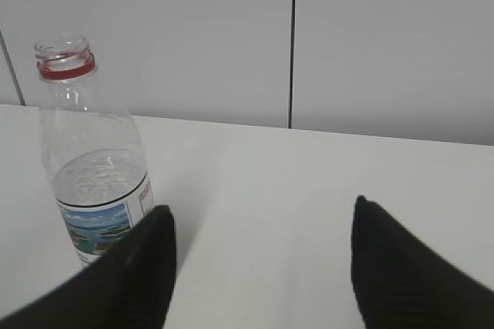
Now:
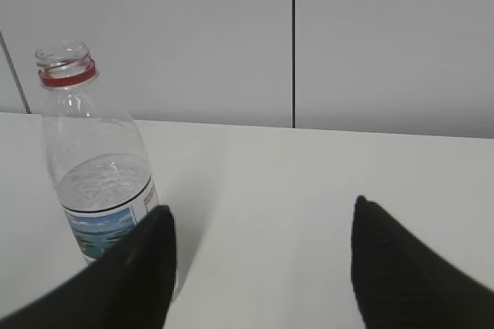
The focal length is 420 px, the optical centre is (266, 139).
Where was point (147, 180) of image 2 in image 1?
[142, 176]
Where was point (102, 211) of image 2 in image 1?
[97, 206]
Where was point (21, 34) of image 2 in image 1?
[18, 26]
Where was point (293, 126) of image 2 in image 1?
[289, 126]
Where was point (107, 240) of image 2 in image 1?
[101, 235]
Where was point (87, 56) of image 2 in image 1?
[87, 49]
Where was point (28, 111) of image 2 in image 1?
[23, 103]
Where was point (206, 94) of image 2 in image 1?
[203, 92]
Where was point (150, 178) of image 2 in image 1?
[146, 174]
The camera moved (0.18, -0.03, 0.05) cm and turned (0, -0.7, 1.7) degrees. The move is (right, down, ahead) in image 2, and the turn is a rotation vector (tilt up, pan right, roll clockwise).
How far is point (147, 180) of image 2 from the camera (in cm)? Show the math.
Match in image 1: (142, 176)
Lens distortion: small
Without the rotation = (142, 176) rotated by (0, 0.7, -1.7) degrees = (149, 179)
Shift in x = 149 - 147 = 2 px, too small to triangulate
Estimated depth ≈ 29.9 cm
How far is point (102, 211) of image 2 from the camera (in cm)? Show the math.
Match in image 1: (97, 206)
Lens distortion: small
Without the rotation = (97, 206) rotated by (0, 0.7, -1.7) degrees = (105, 211)
Shift in x = 105 - 102 = 3 px, too small to triangulate
Estimated depth ≈ 28.1 cm
